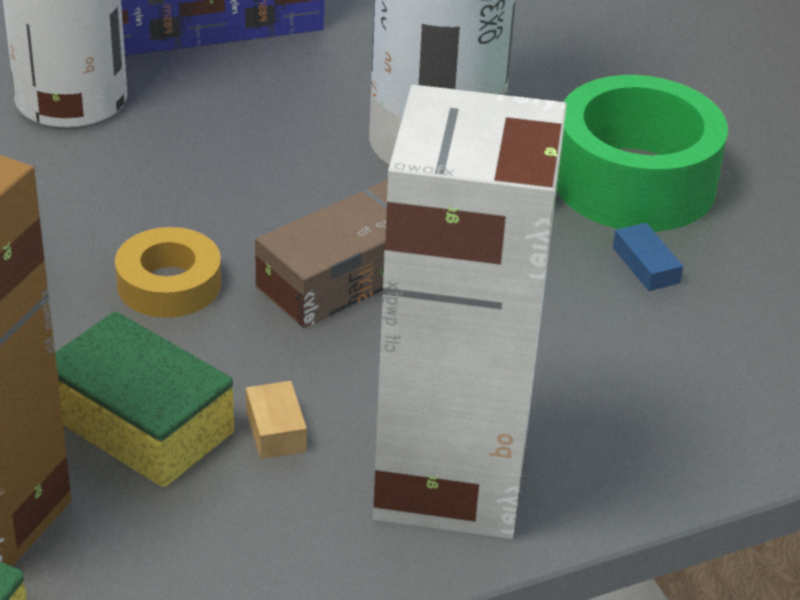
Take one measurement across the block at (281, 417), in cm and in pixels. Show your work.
True span ≈ 2.7 cm
Opposite edges: (251, 427), (300, 412)
Span in the image = √((300 - 251)² + (427 - 412)²) = 51 px
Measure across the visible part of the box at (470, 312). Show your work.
True span ≈ 7.2 cm
Opposite edges: (382, 302), (539, 320)
Span in the image = √((539 - 382)² + (320 - 302)²) = 158 px
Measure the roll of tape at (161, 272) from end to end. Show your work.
True span ≈ 5.9 cm
Opposite edges: (116, 272), (220, 272)
Span in the image = 220 - 116 = 104 px
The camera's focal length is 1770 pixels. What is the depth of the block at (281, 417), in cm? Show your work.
Distance from the camera = focal length · true span / span in the image = 1770 · 2.7 / 51 = 93.7 cm
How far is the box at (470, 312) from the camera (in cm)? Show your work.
Distance from the camera = focal length · true span / span in the image = 1770 · 7.2 / 158 = 80.7 cm
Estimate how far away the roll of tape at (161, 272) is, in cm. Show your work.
Distance from the camera = focal length · true span / span in the image = 1770 · 5.9 / 104 = 100.4 cm
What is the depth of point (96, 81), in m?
1.138
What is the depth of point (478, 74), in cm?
109.0
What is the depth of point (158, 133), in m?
1.158
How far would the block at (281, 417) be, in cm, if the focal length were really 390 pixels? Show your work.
Distance from the camera = focal length · true span / span in the image = 390 · 2.7 / 51 = 20.6 cm
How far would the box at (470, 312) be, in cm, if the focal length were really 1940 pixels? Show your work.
Distance from the camera = focal length · true span / span in the image = 1940 · 7.2 / 158 = 88.4 cm
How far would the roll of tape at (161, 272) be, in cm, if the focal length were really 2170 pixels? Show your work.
Distance from the camera = focal length · true span / span in the image = 2170 · 5.9 / 104 = 123.1 cm
